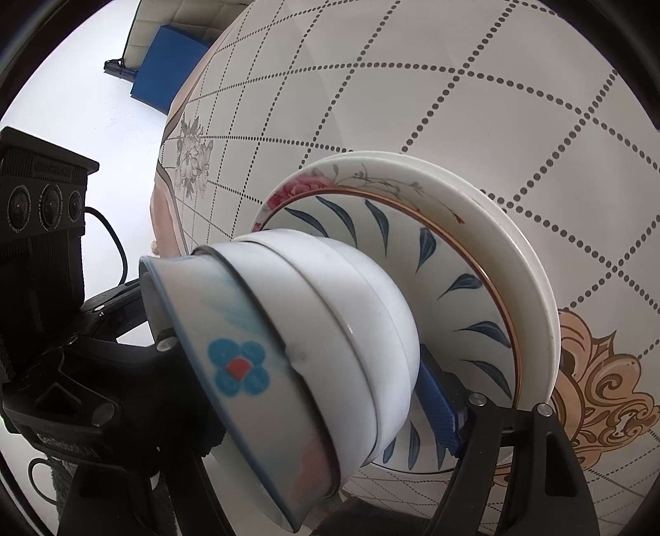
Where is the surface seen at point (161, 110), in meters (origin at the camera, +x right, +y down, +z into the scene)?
(-0.610, -0.621, 0.620)

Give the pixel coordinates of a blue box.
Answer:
[169, 87]

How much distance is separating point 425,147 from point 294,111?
0.10m

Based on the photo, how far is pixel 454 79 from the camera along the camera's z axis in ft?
0.27

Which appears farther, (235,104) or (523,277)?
(235,104)

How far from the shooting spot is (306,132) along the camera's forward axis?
0.500 feet

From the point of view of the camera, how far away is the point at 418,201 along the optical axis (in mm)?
79

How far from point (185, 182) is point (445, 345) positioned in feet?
1.35

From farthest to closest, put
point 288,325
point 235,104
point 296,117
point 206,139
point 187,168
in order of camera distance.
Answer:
point 187,168 > point 206,139 > point 235,104 > point 296,117 > point 288,325

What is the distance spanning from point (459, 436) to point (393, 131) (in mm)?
138

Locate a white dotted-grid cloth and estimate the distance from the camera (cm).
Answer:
(474, 95), 7.8 cm

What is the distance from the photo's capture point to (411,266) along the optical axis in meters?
0.11

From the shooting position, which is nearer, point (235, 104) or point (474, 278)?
point (474, 278)

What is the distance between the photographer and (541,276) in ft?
0.20

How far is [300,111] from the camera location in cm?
14.9

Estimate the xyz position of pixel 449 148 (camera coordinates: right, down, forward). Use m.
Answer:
(0.058, -0.062, 0.099)

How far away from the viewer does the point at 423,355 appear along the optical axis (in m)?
0.10

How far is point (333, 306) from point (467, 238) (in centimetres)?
4.7

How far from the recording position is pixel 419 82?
0.09 meters
